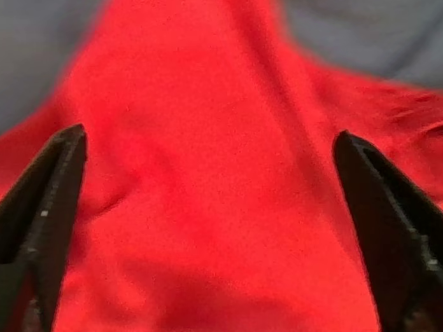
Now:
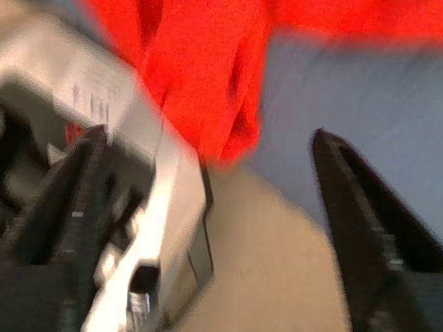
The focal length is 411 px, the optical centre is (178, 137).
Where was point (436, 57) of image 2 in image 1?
out of view
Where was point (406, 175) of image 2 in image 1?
out of view
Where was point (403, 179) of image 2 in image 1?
out of view
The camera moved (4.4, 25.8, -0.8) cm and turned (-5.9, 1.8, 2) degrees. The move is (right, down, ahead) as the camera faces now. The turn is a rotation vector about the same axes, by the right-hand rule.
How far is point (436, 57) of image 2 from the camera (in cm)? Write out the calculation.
Same point in image 1: out of view, so can't triangulate
Depth by eye ~ 23.1 cm
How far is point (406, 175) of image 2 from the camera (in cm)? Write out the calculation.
Same point in image 1: out of view, so can't triangulate
Depth by eye ~ 24.2 cm
